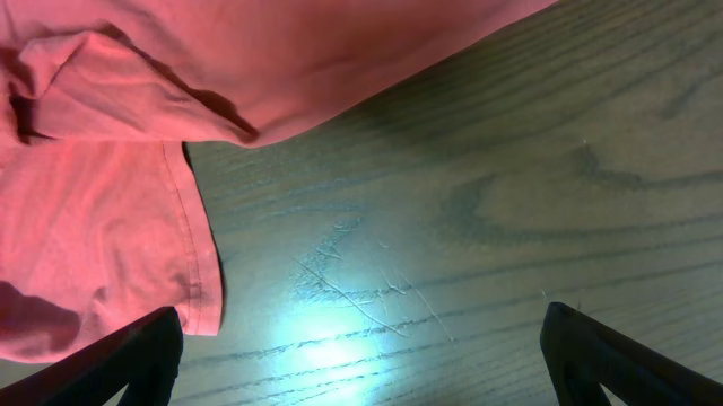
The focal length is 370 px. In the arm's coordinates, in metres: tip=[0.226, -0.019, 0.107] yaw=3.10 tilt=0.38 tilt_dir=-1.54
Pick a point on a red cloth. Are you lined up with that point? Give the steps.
Red cloth: at (137, 74)
Where the gripper would land: (364, 251)
Offset right in the picture ≈ -0.132 m
Offset up in the picture ≈ 0.103 m
Picture right, in the arm's axes = (cos(yaw), sin(yaw)) = (cos(3.10), sin(3.10)) = (-0.999, 0.042)
Picture up, in the arm's axes = (-sin(yaw), cos(yaw)) = (-0.042, -0.999)
Move = offset right × picture right + offset up × picture up = -0.132 × (-0.999, 0.042) + 0.103 × (-0.042, -0.999) = (0.128, -0.108) m
New position = tip + move = (0.226, -0.019) + (0.128, -0.108) = (0.354, -0.127) m
Distance to move = √(0.128² + (-0.108)²) = 0.167 m
Lined up (within 0.02 m)? 0.167 ≥ 0.02, so no
